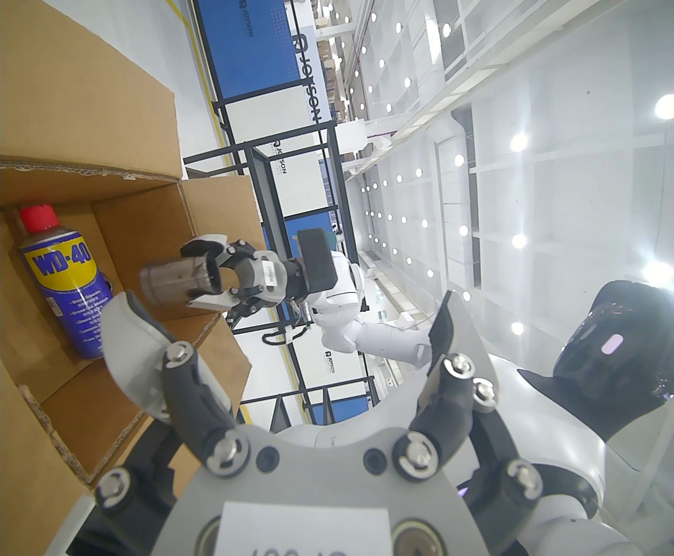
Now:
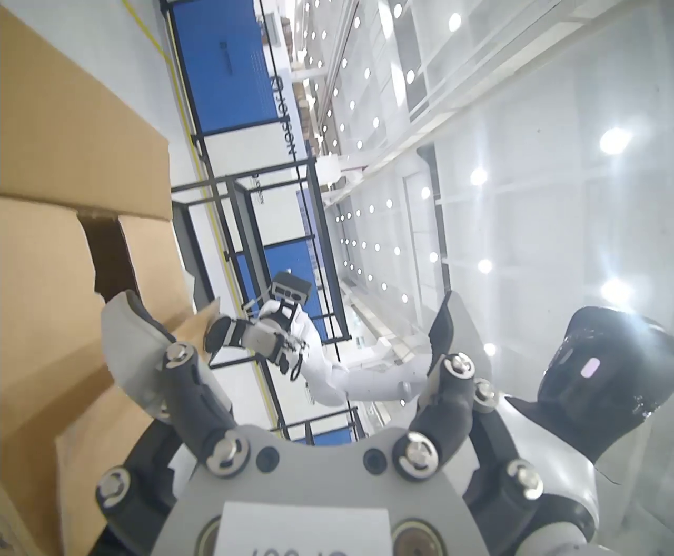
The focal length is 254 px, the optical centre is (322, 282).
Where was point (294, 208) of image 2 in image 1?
[317, 178]
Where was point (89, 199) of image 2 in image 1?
[96, 158]
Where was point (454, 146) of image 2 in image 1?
[493, 107]
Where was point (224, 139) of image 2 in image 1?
[245, 106]
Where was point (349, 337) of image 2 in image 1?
[369, 308]
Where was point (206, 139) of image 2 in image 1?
[228, 106]
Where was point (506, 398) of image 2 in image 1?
[521, 372]
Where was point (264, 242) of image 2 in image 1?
[285, 213]
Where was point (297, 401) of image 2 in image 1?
[317, 369]
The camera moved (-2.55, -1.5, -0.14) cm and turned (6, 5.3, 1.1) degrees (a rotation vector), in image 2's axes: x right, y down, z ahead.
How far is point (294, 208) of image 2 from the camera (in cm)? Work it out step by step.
Match in image 1: (317, 178)
Lens distortion: small
With the camera's turn undone = (317, 178) rotated by (-6, -5.3, -1.1) degrees = (292, 208)
Disparity in x = 292 - 294 = -2 px, too small to triangulate
Depth by eye ≈ 305.9 cm
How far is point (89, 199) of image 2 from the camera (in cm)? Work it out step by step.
Match in image 1: (96, 158)
Lens distortion: too large to triangulate
Depth by eye ≈ 20.8 cm
